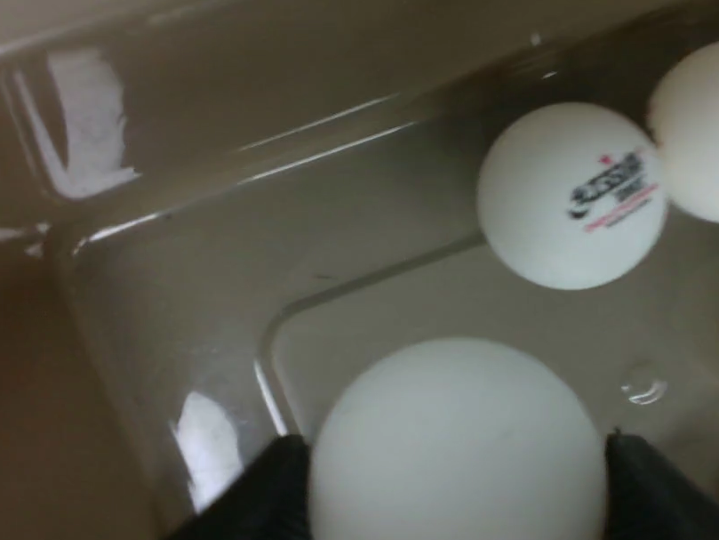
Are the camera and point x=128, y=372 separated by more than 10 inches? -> no
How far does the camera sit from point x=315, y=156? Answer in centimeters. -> It's roughly 18.4 centimeters from the lens.
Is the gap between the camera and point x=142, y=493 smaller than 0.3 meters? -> yes
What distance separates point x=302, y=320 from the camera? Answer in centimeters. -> Point x=302, y=320 sits about 18.8 centimeters away.
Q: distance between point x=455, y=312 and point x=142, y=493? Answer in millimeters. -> approx 83 millimeters
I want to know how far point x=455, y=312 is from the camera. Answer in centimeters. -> It's roughly 19.1 centimeters from the lens.
